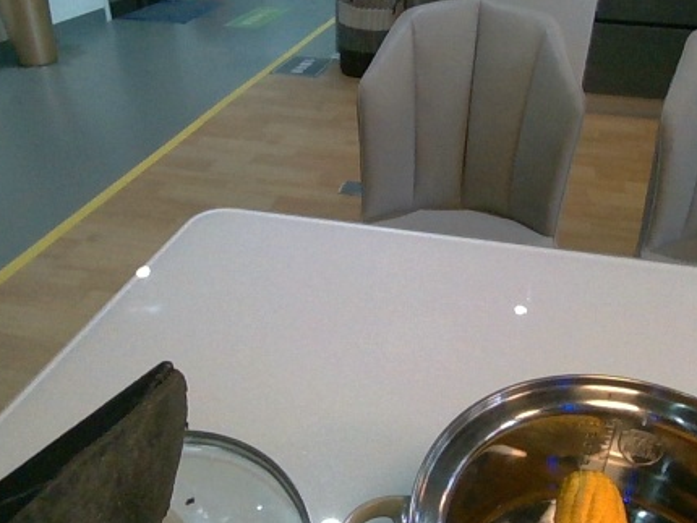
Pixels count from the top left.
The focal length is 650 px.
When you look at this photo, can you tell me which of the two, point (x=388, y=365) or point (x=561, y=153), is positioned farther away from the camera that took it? point (x=561, y=153)
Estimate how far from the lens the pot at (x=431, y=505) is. 0.335 m
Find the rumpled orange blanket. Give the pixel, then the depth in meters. This image doesn't seem to have a rumpled orange blanket in it.
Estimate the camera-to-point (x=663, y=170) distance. 1.235 m
